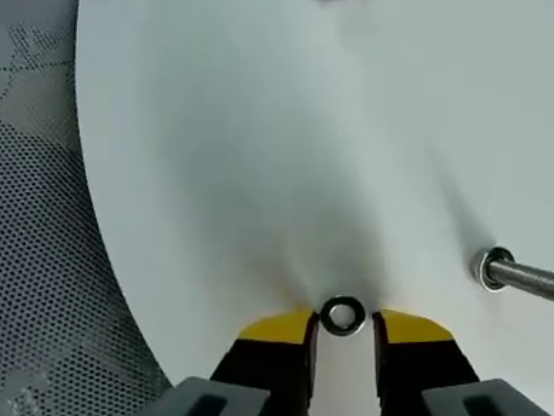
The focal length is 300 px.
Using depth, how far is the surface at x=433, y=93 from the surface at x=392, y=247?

3.1 inches.

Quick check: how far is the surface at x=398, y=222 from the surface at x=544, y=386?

6.6 inches.

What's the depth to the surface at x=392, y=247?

5.1 inches.

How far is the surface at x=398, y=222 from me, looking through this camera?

5.0 inches.

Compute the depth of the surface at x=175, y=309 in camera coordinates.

5.7 inches.

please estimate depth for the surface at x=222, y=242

5.5 inches.

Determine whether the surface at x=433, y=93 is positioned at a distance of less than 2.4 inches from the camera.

No.

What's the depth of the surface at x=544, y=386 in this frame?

4.4 inches.

